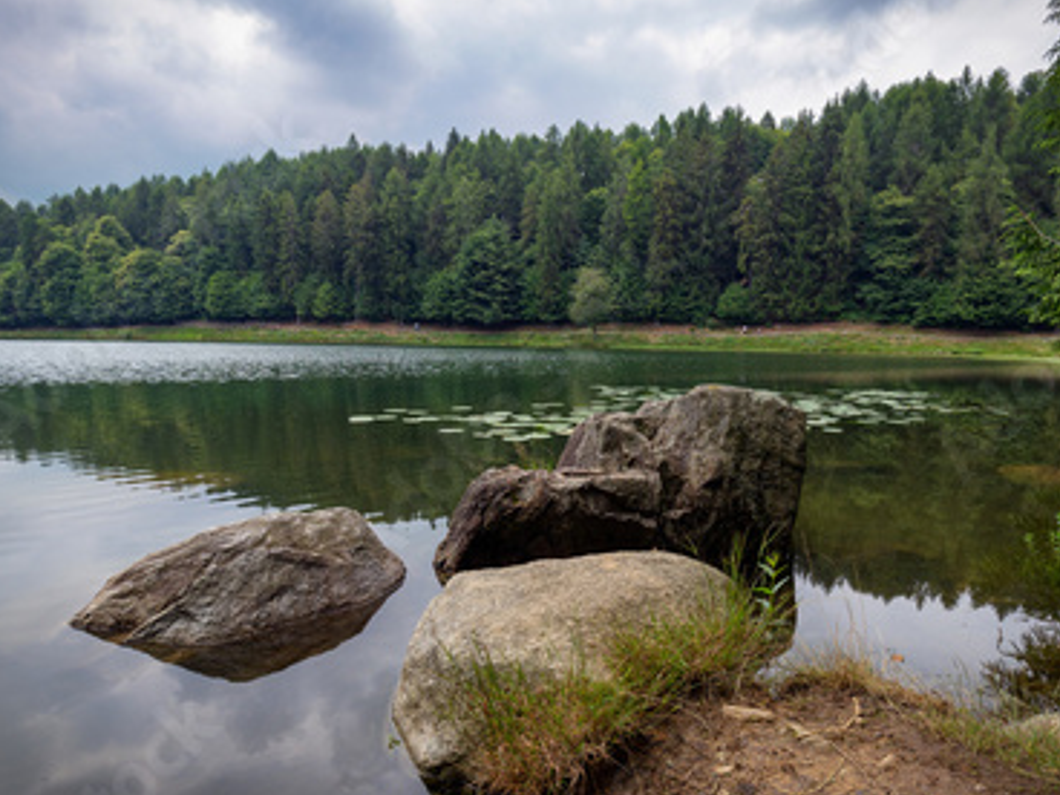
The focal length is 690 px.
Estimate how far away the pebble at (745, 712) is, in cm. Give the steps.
Opposite edges: (721, 710), (775, 718)
True size ≈ 30.5 cm
Size in pixels = √((775 - 721)² + (718 - 710)²) = 55 px
Distance from the camera = focal length · true size / size in pixels = 690 · 30.5 / 55 = 382.6 cm
